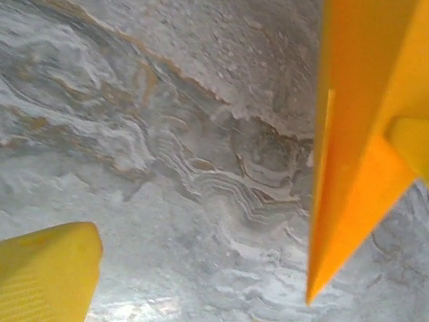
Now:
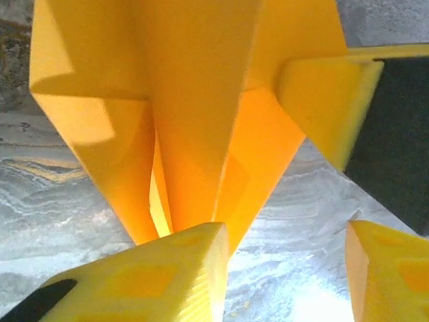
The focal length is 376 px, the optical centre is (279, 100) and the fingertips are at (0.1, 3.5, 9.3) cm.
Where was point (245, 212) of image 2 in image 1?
[343, 246]
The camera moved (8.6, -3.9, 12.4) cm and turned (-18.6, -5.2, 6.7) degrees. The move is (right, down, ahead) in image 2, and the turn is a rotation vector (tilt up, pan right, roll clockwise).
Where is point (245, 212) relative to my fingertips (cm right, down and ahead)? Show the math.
In image 1: (343, 246)
Lens distortion: small
Without the rotation = (343, 246) rotated by (18.6, 5.2, -6.7) degrees = (383, 109)
Parallax in x = 383 − 245 = 138 px
Pixels from centre = 383 − 279 = 104 px
Depth = (focal length × move right − pixels from centre × move ahead) ÷ parallax = (376 × 8.6 − 104 × 12.4) ÷ 138 = (3233.6 − 1289.6) ÷ 138 = 1944 ÷ 138 = 14.1 cm
Right of the camera = (x − centre x) × depth ÷ focal length = (245 − 279) × 14.1 ÷ 376 = -1.3 cm
Down from the camera = (y − centre y) × depth ÷ focal length = (212 − 100) × 14.1 ÷ 376 = 4.2 cm
From the fingertips = (right, down, depth) − fingertips = (-1.3, 4.2, 14.1) − (0.1, 3.5, 9.3) = (-1.4, 0.7, 4.8) cm
Between the fingers? no
